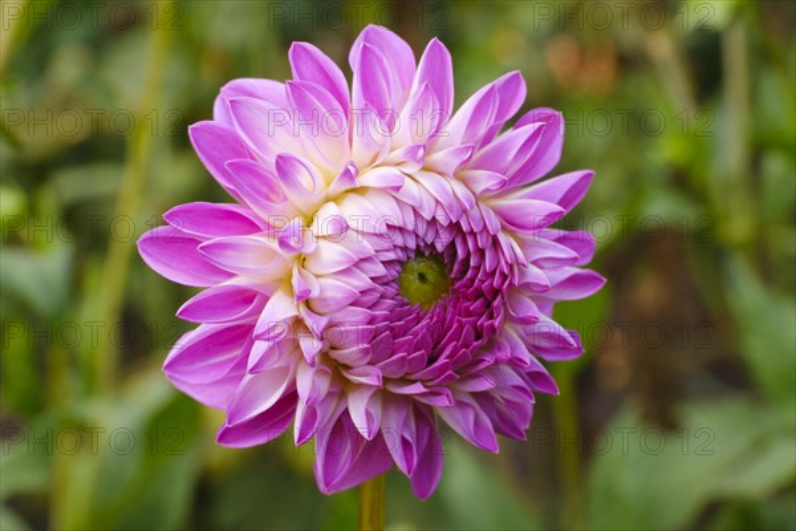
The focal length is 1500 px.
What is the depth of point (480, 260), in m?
0.363
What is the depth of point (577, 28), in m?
0.686
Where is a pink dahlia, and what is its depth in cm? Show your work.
Pixel: (373, 262)
Edge pixels: (317, 481), (445, 51)
Size in pixels = √((445 − 317)² + (481 − 51)²) = 449 px
Actual size ≈ 10.9 cm
Depth = focal length × actual size ÷ size in pixels = 1500 × 10.9 ÷ 449 = 36.4 cm
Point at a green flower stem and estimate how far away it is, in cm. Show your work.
Pixel: (129, 210)
Edge pixels: (100, 390), (158, 27)
Size in pixels = √((158 − 100)² + (390 − 27)²) = 368 px
Actual size ≈ 12.7 cm
Depth = focal length × actual size ÷ size in pixels = 1500 × 12.7 ÷ 368 = 51.8 cm
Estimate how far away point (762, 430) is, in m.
0.516
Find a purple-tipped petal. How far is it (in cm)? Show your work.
Pixel: (179, 258)
Edge pixels: (141, 236), (222, 282)
Size in pixels = √((222 − 141)² + (282 − 236)²) = 93 px
Actual size ≈ 2.3 cm
Depth = focal length × actual size ÷ size in pixels = 1500 × 2.3 ÷ 93 = 37.1 cm
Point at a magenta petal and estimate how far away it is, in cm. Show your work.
Pixel: (212, 219)
Edge pixels: (163, 217), (260, 222)
Size in pixels = √((260 − 163)² + (222 − 217)²) = 97 px
Actual size ≈ 2.3 cm
Depth = focal length × actual size ÷ size in pixels = 1500 × 2.3 ÷ 97 = 35.6 cm
